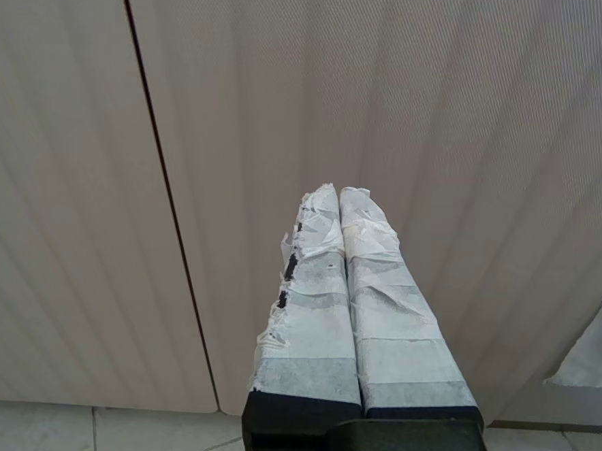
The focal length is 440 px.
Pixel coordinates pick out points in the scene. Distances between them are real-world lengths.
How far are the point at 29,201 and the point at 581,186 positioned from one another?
1.471 ft

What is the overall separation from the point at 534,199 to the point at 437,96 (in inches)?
5.08

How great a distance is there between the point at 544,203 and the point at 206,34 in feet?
0.93

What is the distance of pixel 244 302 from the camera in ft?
1.51

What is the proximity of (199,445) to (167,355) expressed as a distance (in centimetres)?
23.8

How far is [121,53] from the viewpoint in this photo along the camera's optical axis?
0.918 feet

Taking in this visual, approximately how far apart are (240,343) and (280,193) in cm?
23.9

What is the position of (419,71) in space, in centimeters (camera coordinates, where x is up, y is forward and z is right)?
(9.7, 28.1, 7.5)

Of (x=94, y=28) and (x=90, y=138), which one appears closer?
(x=94, y=28)

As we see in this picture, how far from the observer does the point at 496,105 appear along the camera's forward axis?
29.5 cm

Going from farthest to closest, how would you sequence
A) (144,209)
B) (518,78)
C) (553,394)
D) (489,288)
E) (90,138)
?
(553,394)
(489,288)
(144,209)
(90,138)
(518,78)

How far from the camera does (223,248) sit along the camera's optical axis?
404mm

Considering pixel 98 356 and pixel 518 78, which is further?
pixel 98 356

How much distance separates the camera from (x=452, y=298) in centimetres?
44.4

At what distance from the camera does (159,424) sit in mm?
710

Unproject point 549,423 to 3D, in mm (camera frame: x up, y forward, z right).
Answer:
(-312, 689, 392)

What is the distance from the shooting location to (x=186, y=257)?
0.42 meters

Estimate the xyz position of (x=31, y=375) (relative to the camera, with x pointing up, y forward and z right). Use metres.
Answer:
(-0.211, 0.614, -0.377)

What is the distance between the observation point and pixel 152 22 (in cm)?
26.6

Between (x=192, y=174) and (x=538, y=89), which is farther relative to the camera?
(x=192, y=174)

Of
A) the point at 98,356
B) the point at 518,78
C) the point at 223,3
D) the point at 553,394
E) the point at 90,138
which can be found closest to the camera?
the point at 223,3

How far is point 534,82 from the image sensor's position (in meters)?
0.28

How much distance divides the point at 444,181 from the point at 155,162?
222mm
